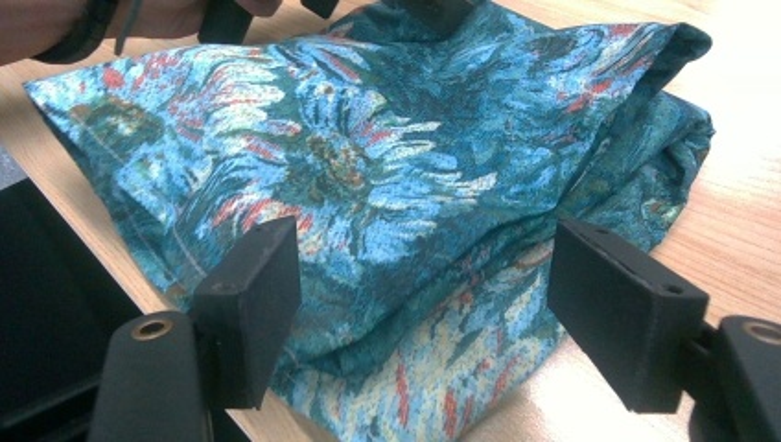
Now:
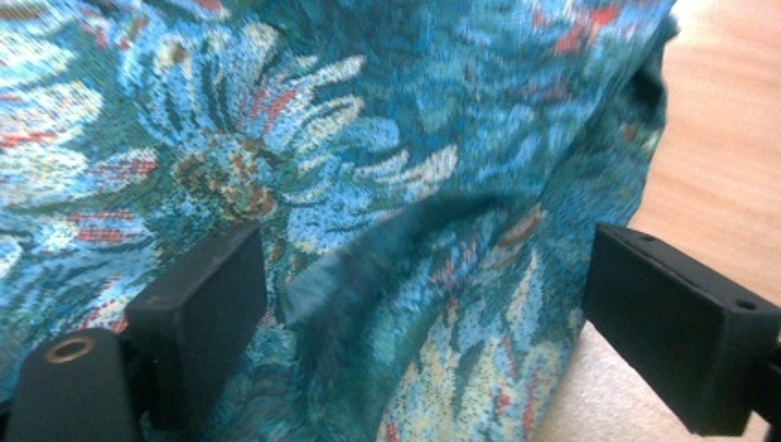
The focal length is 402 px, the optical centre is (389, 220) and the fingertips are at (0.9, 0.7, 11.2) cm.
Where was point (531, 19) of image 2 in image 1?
[556, 97]
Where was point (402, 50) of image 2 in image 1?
[467, 117]
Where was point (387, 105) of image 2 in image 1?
[452, 148]
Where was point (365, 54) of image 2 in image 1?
[442, 121]
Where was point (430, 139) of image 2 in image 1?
[478, 168]
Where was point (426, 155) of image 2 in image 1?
[474, 177]
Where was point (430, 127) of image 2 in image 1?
[479, 162]
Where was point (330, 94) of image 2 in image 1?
[414, 137]
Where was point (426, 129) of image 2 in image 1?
[477, 163]
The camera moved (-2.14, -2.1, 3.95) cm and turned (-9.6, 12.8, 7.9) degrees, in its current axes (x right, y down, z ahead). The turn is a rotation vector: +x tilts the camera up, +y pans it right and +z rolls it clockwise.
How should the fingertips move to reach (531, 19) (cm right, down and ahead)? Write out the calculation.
Match in image 1: (556, 97)
Lens distortion: small
With the camera's turn undone = (556, 97) rotated by (9.6, -12.8, -7.9) degrees = (443, 12)
Shift in x = 443 − 531 = -88 px
Pixels from centre = 443 − 389 = 54 px
Depth = (focal length × move right − pixels from centre × move ahead) ÷ shift = (402 × (-2.14) − 54 × 3.95) ÷ (-88) = (-860.28 − 213.3) ÷ (-88) = -1073.58 ÷ (-88) = 12.2 cm
Right of the camera = (x − centre x) × depth ÷ focal length = (531 − 389) × 12.2 ÷ 402 = 4.3 cm
Down from the camera = (y − centre y) × depth ÷ focal length = (19 − 220) × 12.2 ÷ 402 = -6.1 cm
From the fingertips = (right, down, depth) − fingertips = (4.3, -6.1, 12.2) − (0.9, 0.7, 11.2) = (3.4, -6.8, 1.0) cm
Between the fingers? no
